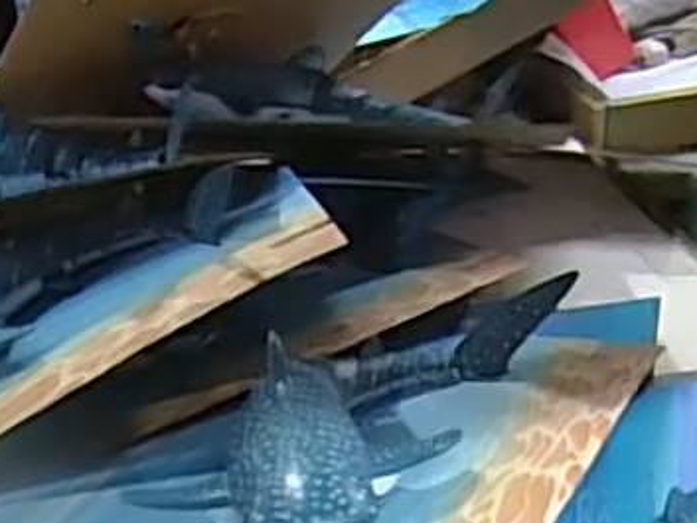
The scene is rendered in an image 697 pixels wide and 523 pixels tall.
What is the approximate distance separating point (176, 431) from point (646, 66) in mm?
719

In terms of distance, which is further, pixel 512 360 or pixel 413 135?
pixel 413 135

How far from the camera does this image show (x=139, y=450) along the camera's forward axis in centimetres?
57.8

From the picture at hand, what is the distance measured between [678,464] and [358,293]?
261mm

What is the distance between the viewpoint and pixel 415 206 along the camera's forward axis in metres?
0.764

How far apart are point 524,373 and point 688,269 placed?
0.288 metres

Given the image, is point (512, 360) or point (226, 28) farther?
point (226, 28)

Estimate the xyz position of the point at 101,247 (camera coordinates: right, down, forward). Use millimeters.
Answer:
(-148, -8, 682)

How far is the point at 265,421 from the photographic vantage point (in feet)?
1.513

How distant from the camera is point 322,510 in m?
0.400

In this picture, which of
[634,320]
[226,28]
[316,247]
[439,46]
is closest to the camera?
[316,247]

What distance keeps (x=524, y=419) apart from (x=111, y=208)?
287 millimetres

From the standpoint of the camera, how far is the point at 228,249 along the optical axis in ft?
2.034

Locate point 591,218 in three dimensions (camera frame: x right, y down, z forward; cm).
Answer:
(19.7, -3.5, 90.4)

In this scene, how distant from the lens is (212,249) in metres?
0.627

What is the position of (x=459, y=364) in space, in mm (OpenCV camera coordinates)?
(60, 56, 606)

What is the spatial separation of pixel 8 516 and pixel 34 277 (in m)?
0.175

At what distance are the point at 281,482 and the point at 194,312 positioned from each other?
179 mm

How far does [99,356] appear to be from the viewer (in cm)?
57.6

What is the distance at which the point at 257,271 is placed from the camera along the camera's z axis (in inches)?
22.85

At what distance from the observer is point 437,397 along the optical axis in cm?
58.8

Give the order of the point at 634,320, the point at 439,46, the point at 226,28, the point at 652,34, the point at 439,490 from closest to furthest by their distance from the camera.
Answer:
1. the point at 439,490
2. the point at 634,320
3. the point at 226,28
4. the point at 439,46
5. the point at 652,34

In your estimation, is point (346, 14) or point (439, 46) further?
point (439, 46)
